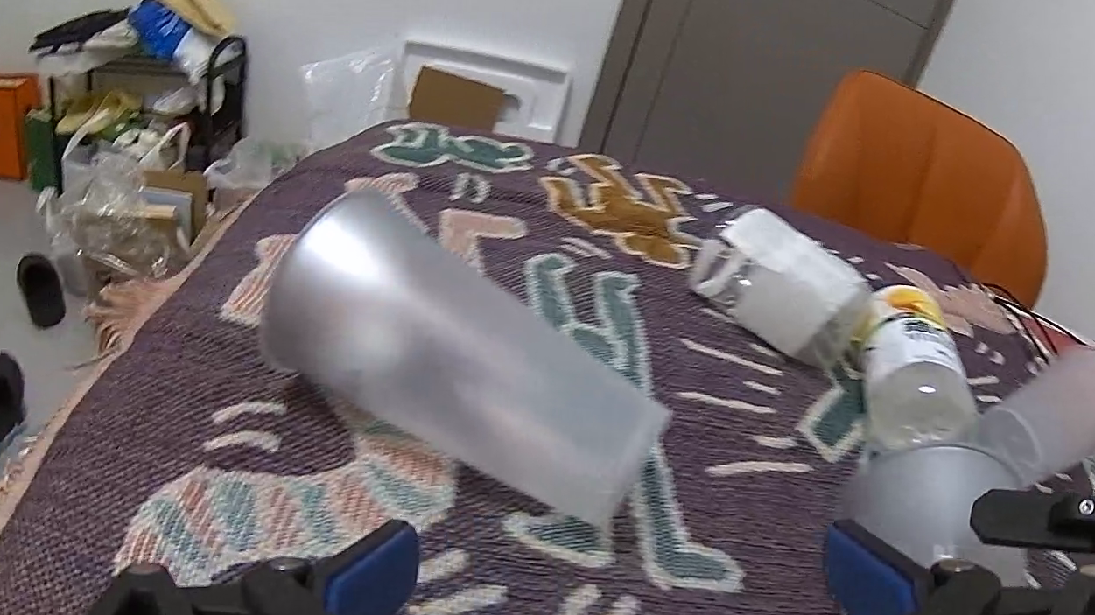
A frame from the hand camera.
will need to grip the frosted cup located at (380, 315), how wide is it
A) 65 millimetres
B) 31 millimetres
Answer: A) 65 millimetres
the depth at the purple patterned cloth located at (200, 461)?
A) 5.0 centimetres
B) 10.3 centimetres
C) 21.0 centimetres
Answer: C) 21.0 centimetres
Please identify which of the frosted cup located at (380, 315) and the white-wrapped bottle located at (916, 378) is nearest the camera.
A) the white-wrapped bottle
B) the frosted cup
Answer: B) the frosted cup
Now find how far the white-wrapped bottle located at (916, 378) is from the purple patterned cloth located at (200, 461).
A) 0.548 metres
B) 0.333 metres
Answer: B) 0.333 metres
